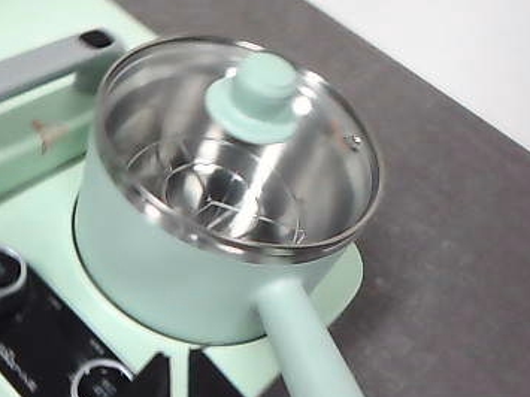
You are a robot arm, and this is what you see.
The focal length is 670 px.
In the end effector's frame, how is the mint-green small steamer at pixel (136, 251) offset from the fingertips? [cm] left 2.0 cm / down 6.6 cm / forward 19.9 cm
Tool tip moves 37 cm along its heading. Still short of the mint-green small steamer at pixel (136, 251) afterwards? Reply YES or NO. NO
